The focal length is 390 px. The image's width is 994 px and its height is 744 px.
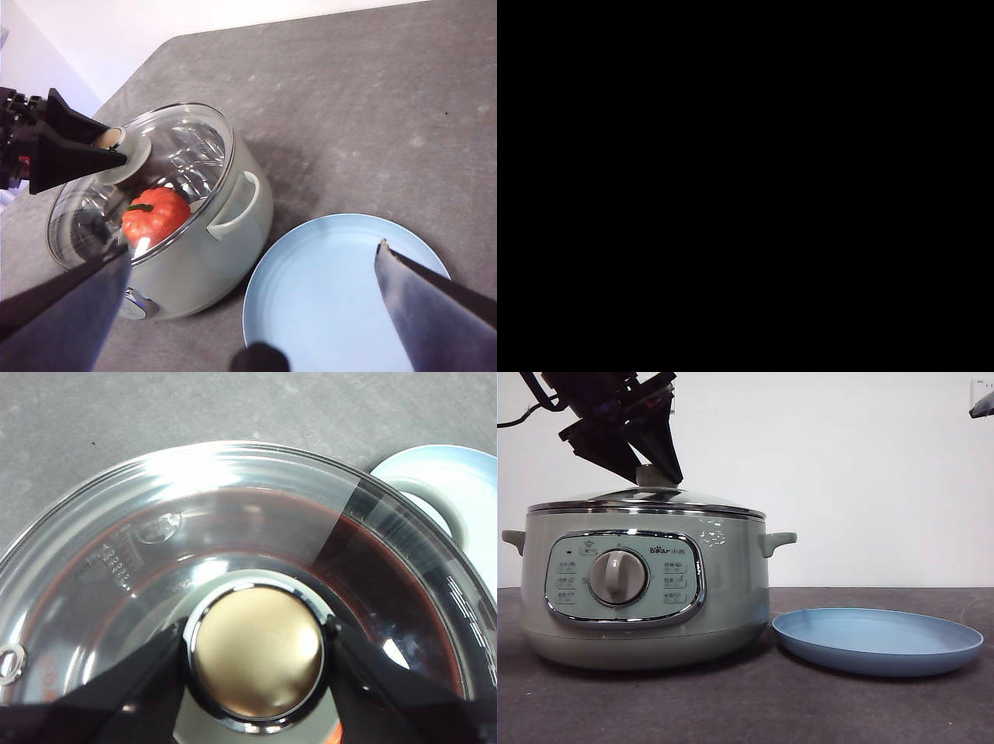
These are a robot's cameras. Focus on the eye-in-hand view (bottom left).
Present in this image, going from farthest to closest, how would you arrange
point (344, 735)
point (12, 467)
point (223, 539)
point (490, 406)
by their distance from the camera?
point (490, 406) → point (12, 467) → point (223, 539) → point (344, 735)

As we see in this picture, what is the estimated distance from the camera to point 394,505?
20.7 cm

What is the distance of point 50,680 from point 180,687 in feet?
0.379

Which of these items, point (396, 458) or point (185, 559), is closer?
point (185, 559)

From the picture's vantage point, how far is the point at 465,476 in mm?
389

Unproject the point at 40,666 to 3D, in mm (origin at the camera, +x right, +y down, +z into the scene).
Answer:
(-100, 52, 190)

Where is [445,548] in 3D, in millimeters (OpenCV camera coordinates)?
(100, -5, 195)

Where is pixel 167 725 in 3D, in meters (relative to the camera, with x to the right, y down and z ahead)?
(-0.021, 0.044, 0.103)

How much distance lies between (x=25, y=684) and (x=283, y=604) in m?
0.141

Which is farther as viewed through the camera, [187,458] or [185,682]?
[187,458]

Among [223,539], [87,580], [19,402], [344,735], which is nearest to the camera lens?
[344,735]

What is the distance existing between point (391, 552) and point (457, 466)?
24.7 cm

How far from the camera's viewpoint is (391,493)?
20.9 centimetres

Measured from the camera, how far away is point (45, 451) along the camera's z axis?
0.376m

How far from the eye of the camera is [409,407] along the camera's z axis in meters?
0.423

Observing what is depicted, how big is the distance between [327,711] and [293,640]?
0.126 ft

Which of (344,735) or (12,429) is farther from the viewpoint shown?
(12,429)

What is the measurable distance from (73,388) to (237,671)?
41.0 cm

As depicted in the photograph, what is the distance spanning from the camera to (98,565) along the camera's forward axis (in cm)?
20.8

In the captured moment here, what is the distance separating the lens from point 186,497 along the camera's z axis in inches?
8.59

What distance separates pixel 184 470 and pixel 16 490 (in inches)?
8.94

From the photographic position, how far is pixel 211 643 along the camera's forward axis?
0.109 meters

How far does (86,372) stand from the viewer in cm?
41.8
